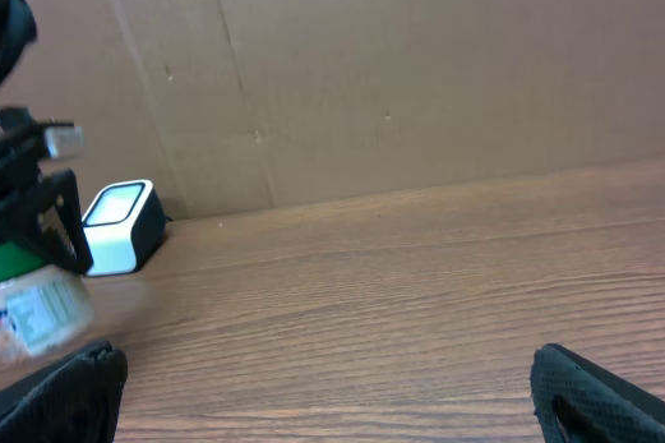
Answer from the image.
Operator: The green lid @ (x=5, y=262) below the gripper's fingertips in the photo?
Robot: no
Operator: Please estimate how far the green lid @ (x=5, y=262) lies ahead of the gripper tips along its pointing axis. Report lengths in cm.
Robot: 16.5
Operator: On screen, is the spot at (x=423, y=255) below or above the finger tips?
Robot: above
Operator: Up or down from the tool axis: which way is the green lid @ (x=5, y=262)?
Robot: down
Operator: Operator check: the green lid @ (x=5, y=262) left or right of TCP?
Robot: left
